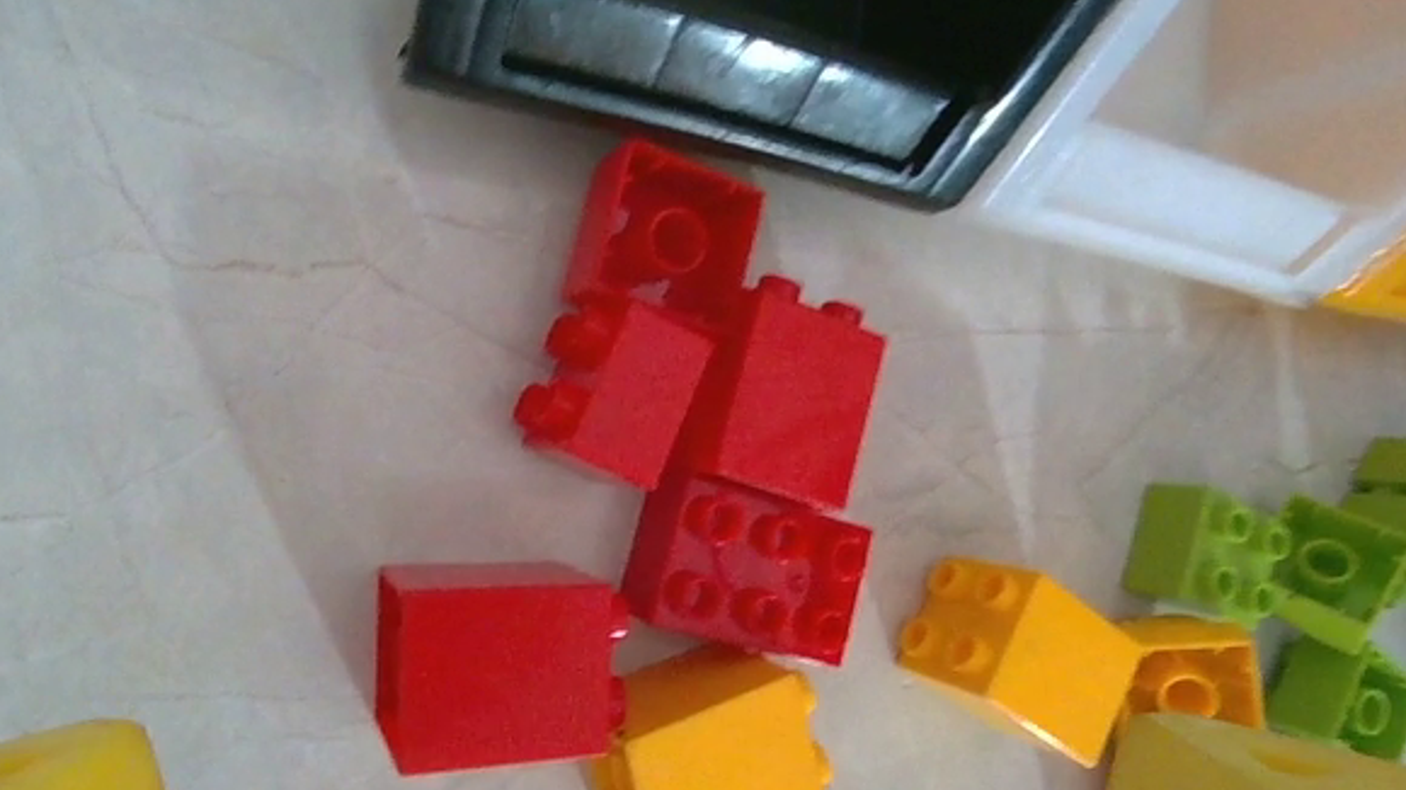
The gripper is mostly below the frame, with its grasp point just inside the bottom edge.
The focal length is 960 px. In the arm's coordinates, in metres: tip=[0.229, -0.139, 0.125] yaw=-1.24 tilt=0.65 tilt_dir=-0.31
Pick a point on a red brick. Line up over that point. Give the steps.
Red brick: pixel (493, 665)
Where the gripper would land: (447, 635)
Gap right in the image ≈ 0.008 m
Gap up in the image ≈ -0.006 m
Image right, in the arm's axes = (cos(yaw), sin(yaw)) = (cos(-1.24), sin(-1.24)) = (0.325, -0.946)
Image up, in the arm's axes = (-sin(yaw), cos(yaw)) = (0.946, 0.325)
Move = gap right × image right + gap up × image up = 0.008 × (0.325, -0.946) + (-0.006) × (0.946, 0.325) = (-0.003, -0.010) m
New position = tip + move = (0.229, -0.139) + (-0.003, -0.010) = (0.226, -0.149) m
Distance to move = √((-0.003)² + (-0.010)²) = 0.010 m
Lined up before moving (within 0.02 m)? 0.010 < 0.02, so yes
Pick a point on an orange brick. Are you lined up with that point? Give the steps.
Orange brick: pixel (718, 764)
Where the gripper would land: (447, 635)
Gap right in the image ≈ 0.053 m
Gap up in the image ≈ -0.029 m
Image right, in the arm's axes = (cos(yaw), sin(yaw)) = (cos(-1.24), sin(-1.24)) = (0.325, -0.946)
Image up, in the arm's axes = (-sin(yaw), cos(yaw)) = (0.946, 0.325)
Move = gap right × image right + gap up × image up = 0.053 × (0.325, -0.946) + (-0.029) × (0.946, 0.325) = (-0.010, -0.060) m
New position = tip + move = (0.229, -0.139) + (-0.010, -0.060) = (0.219, -0.199) m
Distance to move = √((-0.010)² + (-0.060)²) = 0.061 m
Lined up (within 0.02 m)? 0.061 ≥ 0.02, so no
